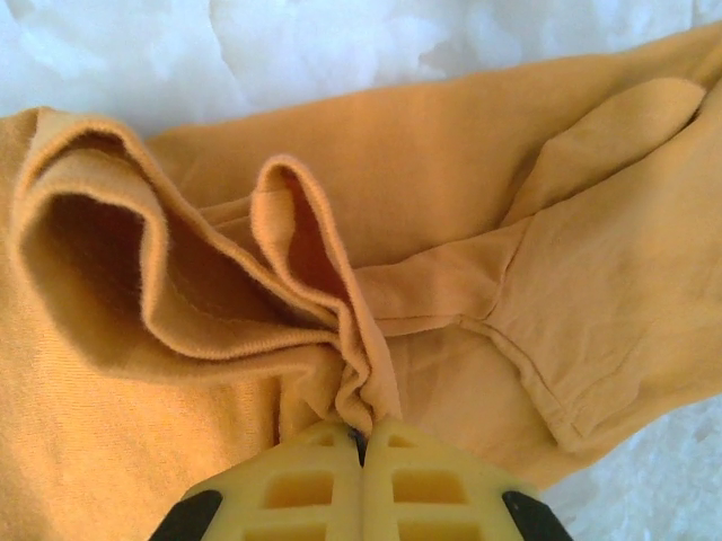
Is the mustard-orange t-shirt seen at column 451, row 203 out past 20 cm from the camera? No
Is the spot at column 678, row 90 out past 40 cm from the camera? No
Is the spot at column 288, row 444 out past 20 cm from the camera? No
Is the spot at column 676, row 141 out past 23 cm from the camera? No
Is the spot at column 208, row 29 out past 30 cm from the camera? No
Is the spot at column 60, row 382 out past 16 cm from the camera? No
